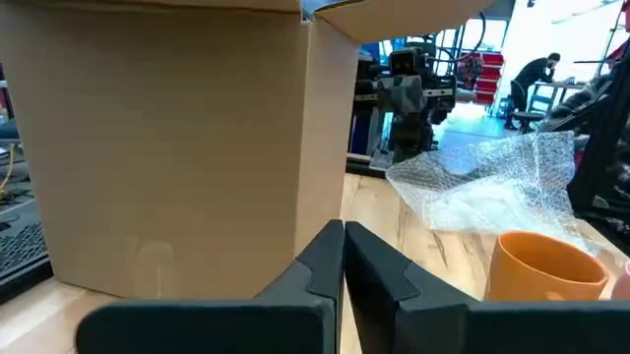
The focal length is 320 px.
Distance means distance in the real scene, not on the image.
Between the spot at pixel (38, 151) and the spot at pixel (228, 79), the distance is nineteen centimetres.
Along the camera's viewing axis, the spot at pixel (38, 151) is twenty-eight centimetres out.
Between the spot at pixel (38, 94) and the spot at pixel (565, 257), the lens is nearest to the spot at pixel (38, 94).
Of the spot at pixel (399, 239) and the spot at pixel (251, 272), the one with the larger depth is the spot at pixel (399, 239).
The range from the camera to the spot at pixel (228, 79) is twenty-three centimetres.
